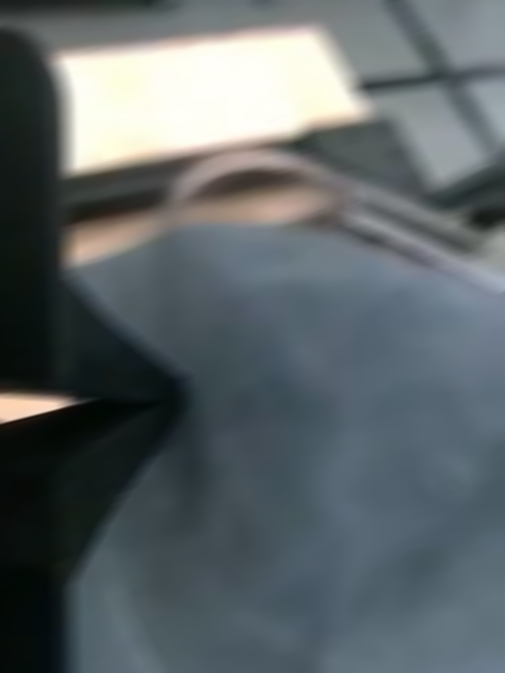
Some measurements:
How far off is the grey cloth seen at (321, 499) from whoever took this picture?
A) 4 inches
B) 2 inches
A)
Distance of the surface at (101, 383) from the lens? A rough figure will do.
3 inches.
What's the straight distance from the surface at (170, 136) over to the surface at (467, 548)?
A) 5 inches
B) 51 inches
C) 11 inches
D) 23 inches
C)
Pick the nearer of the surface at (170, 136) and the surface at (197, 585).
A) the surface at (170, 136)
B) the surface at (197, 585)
B)
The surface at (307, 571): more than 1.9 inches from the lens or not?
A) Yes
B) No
A)
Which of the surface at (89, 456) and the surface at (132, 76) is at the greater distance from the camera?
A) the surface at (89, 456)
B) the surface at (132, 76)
B)
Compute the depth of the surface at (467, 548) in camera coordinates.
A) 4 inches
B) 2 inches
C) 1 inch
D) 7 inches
A)
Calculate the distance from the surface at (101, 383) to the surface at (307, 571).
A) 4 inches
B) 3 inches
B)
